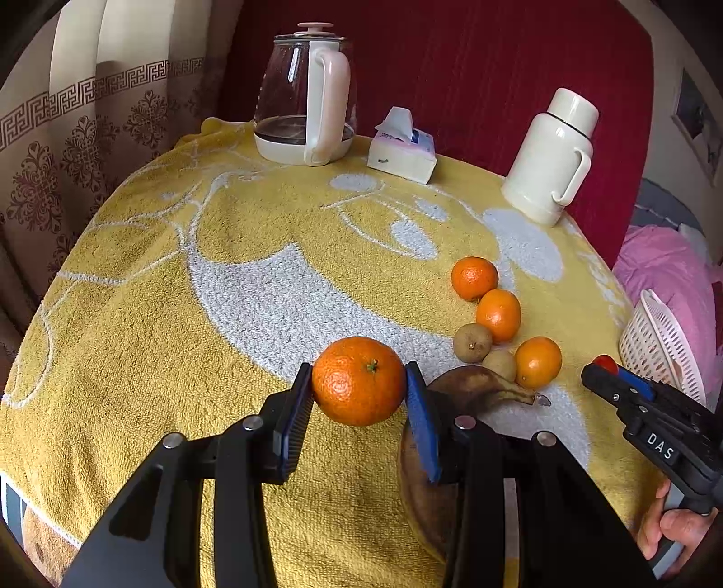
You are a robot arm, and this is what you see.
The tissue pack at (x=402, y=152) further away than the mandarin at (x=358, y=381)? (Y/N)
Y
I need to know if the cream thermos at (x=549, y=158) is closer than 30 in to the camera. (Y/N)
Y
What's the difference between how far the spot at pixel (x=325, y=467) is and how far the spot at pixel (x=296, y=532) is from the camera, in inches?
Close to 1.1 in.
What depth does the camera see the spot at pixel (x=495, y=322) at, in inches?
About 7.1 in from the camera.
Measure the mandarin at (x=358, y=381) to the spot at pixel (x=588, y=381), straight line. Measure in inches.
Around 6.9 in, point to point.
